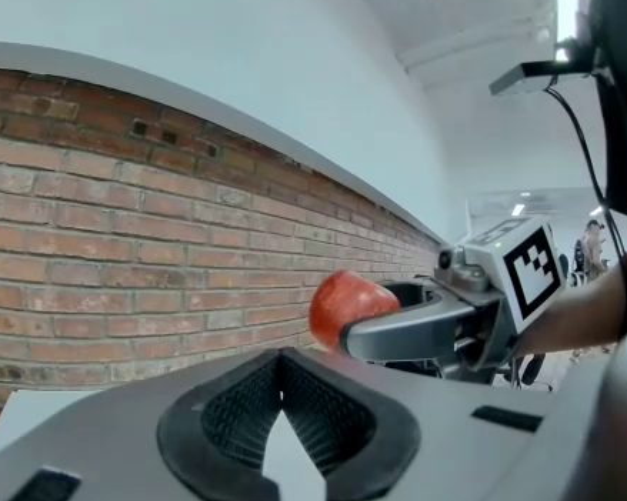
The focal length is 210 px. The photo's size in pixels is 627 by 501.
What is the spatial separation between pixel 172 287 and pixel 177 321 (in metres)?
0.091

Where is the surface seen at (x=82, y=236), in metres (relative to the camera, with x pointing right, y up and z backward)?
(-0.471, 0.031, -0.295)

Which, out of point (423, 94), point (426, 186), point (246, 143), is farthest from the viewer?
point (423, 94)

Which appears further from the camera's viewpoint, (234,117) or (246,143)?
(246,143)

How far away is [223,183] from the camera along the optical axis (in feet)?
1.802

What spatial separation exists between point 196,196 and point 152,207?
117mm

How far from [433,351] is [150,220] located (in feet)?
1.801

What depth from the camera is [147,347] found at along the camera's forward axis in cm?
40.0

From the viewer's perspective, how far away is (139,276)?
393mm

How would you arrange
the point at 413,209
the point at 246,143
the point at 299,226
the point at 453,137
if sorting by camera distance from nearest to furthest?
the point at 246,143
the point at 299,226
the point at 413,209
the point at 453,137

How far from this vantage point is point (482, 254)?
0.151 meters

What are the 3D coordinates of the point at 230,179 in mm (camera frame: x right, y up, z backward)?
(-231, 205, -565)

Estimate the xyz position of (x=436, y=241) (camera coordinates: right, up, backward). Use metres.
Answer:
(1.612, 0.111, -2.704)

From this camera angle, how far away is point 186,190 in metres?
0.472

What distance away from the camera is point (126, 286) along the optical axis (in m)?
0.370

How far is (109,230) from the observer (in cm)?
34.0

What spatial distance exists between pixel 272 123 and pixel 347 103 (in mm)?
457

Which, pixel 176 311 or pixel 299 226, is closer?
pixel 176 311

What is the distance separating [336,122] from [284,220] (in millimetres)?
402

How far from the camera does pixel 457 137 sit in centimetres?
282.6

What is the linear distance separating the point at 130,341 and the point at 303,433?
517 mm

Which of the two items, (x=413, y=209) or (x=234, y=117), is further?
(x=413, y=209)

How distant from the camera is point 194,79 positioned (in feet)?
1.097
